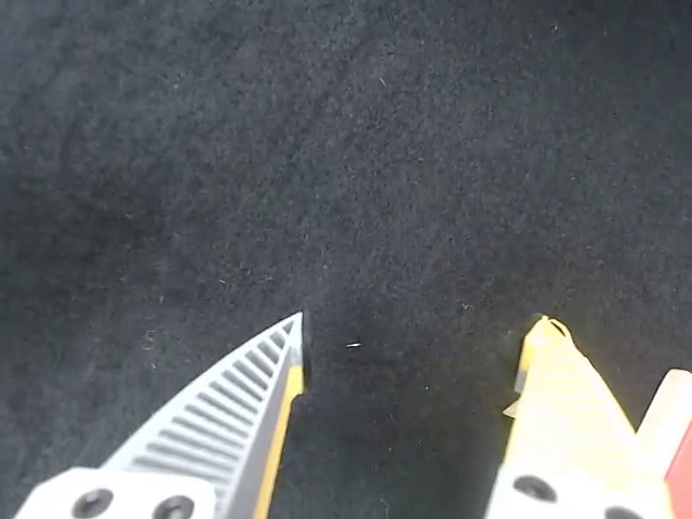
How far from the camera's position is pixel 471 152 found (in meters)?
0.178

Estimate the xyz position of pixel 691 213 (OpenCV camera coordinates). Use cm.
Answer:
(13.9, -1.5, 19.2)

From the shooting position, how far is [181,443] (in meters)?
0.085

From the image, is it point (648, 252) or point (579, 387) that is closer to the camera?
point (579, 387)

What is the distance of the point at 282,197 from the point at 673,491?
169 mm

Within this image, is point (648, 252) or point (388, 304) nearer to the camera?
point (388, 304)

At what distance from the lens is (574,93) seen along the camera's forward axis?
18.9cm

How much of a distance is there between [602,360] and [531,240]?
0.050m

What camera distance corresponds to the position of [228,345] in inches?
6.08

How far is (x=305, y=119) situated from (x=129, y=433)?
0.373 ft

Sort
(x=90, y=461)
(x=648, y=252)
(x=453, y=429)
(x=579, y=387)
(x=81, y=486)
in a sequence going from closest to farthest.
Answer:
(x=81, y=486) → (x=579, y=387) → (x=90, y=461) → (x=453, y=429) → (x=648, y=252)

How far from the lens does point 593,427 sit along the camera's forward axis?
88mm

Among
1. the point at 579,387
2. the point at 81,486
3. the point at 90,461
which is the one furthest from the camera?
the point at 90,461

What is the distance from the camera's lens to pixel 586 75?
0.627ft

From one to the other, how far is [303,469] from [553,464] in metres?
0.093

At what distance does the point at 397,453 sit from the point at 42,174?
5.57 inches

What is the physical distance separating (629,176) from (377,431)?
0.443 feet

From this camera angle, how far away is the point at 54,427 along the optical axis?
143 millimetres

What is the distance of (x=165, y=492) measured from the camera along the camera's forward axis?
0.233 feet

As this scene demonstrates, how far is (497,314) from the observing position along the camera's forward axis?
0.566 feet

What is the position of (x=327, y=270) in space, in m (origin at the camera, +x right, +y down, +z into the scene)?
(-0.002, 0.006, 0.163)

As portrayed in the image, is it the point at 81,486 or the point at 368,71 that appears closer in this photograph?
the point at 81,486

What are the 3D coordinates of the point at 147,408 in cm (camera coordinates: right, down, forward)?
(-5.6, 4.7, 14.9)
